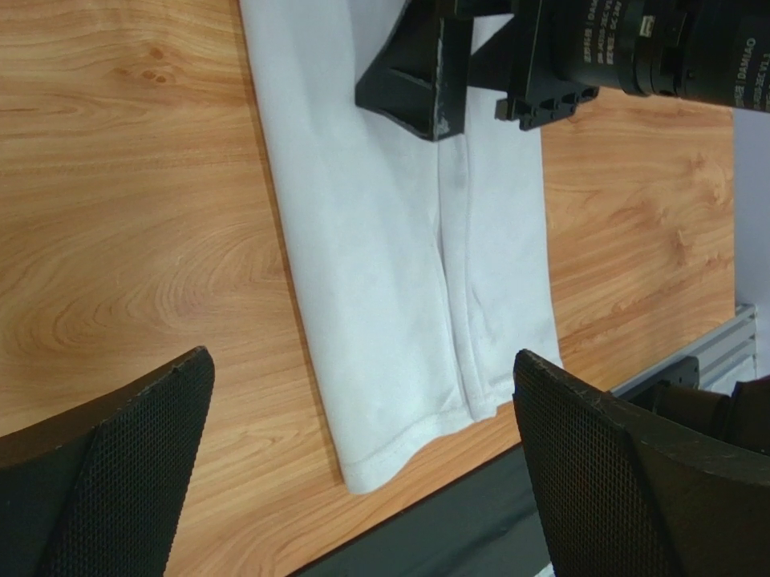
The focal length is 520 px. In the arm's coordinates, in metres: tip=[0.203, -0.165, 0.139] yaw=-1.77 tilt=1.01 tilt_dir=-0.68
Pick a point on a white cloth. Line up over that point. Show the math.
White cloth: pixel (415, 215)
Where the gripper would land: (204, 325)
Gap right in the image ≈ 0.131 m
Gap up in the image ≈ 0.064 m
Image right, in the arm's axes = (cos(yaw), sin(yaw)) = (cos(-1.77), sin(-1.77)) = (-0.198, -0.980)
Image up, in the arm's axes = (-sin(yaw), cos(yaw)) = (0.980, -0.198)
Move = gap right * image right + gap up * image up = 0.131 * (-0.198, -0.980) + 0.064 * (0.980, -0.198) = (0.037, -0.141) m
Target = tip + move = (0.203, -0.165) + (0.037, -0.141) = (0.240, -0.306) m
Length of the move = sqrt(0.037^2 + (-0.141)^2) = 0.146 m
Lined up to begin with (within 0.02 m)? 0.146 >= 0.02, so no
